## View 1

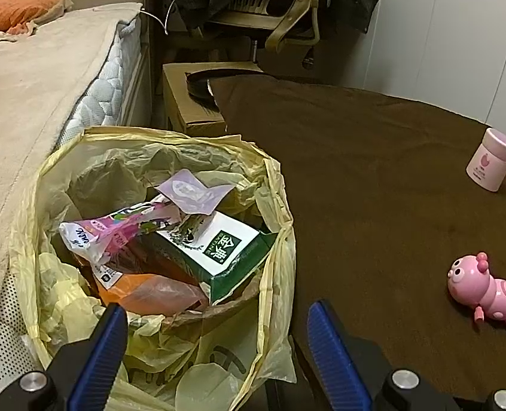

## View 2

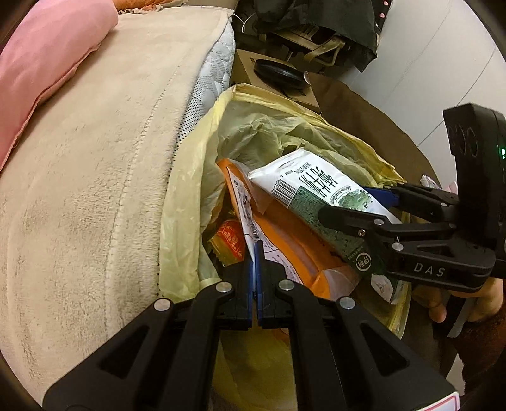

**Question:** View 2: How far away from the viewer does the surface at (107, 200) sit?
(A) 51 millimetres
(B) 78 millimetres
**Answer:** (B) 78 millimetres

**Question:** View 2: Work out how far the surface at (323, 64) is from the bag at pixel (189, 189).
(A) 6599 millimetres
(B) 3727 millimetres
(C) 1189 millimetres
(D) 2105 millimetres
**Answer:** (C) 1189 millimetres

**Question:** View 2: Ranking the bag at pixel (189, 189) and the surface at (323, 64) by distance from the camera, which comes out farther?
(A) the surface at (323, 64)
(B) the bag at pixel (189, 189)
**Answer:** (A) the surface at (323, 64)

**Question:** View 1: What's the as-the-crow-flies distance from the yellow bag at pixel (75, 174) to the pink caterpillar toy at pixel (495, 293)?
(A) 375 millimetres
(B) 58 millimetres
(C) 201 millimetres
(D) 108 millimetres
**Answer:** (A) 375 millimetres

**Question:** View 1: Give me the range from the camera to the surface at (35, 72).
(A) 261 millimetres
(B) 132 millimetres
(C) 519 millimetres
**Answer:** (C) 519 millimetres

